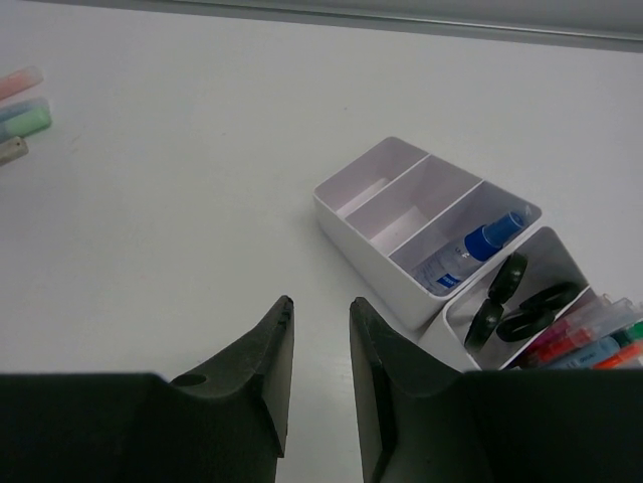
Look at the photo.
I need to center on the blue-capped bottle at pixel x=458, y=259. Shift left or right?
Right
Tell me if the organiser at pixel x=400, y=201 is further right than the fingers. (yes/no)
Yes
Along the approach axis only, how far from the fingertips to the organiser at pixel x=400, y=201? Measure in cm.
17.9 cm
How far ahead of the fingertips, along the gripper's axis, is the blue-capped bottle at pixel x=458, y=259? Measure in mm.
107 mm
